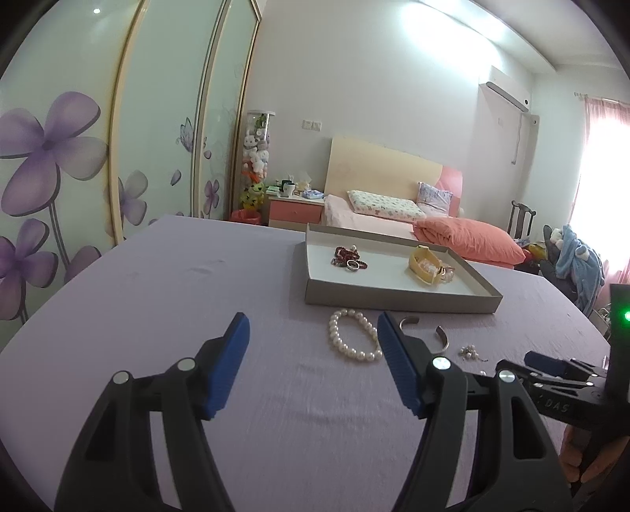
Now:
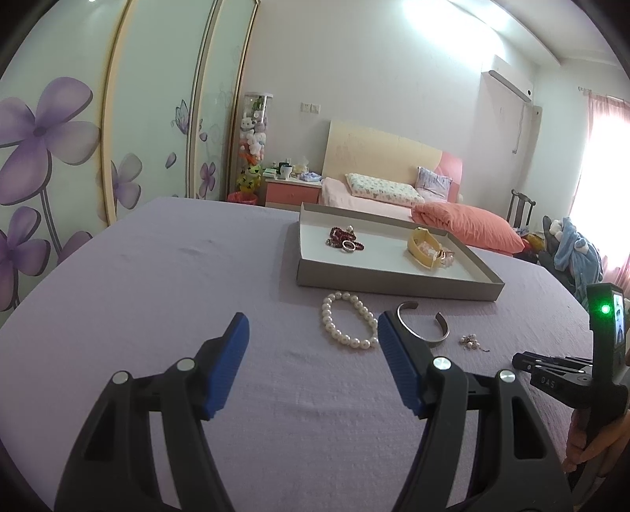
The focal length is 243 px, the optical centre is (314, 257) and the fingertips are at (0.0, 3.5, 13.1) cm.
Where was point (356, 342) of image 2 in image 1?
[361, 355]
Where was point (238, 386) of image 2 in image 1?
[251, 397]
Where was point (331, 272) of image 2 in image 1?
[337, 290]
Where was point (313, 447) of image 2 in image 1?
[322, 450]
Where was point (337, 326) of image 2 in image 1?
[344, 340]
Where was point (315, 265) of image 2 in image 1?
[322, 284]
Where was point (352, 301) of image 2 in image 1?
[358, 317]
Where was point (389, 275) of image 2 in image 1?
[391, 292]
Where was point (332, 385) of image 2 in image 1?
[339, 394]
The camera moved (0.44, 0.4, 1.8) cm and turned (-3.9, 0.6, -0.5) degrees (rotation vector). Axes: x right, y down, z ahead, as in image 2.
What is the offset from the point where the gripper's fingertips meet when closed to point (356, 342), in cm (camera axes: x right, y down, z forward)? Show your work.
Match in image 1: (361, 355)
Lens distortion: small
Without the rotation = (361, 355) rotated by (3.9, -0.6, 0.5) degrees = (356, 336)
Parallax in y = 336 - 342 = -6 px, too small to triangulate
Depth ≈ 20.7 cm
Right of the camera ≈ 3.8 cm
Down from the camera ≈ 7.7 cm
Offset = (right, down, depth) - fingertips = (3.8, 7.7, 20.7) - (0.0, 3.5, 13.1) = (3.8, 4.2, 7.6) cm
Between the fingers? no
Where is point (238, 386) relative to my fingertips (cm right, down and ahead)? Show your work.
Match in image 1: (251, 397)
Lens distortion: too large to triangulate
Depth ≈ 15.5 cm
Right of the camera ≈ -5.6 cm
Down from the camera ≈ 9.6 cm
Offset = (right, down, depth) - fingertips = (-5.6, 9.6, 15.5) - (0.0, 3.5, 13.1) = (-5.6, 6.1, 2.4) cm
Between the fingers? no
